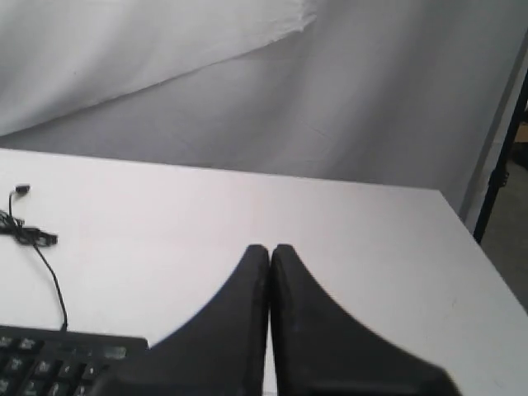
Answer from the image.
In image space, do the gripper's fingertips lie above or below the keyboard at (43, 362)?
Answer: Above
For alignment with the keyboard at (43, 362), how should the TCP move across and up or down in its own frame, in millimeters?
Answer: Left by 179 millimeters, down by 182 millimeters
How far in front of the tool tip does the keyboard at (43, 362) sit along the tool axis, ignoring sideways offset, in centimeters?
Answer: About 16.3 centimeters
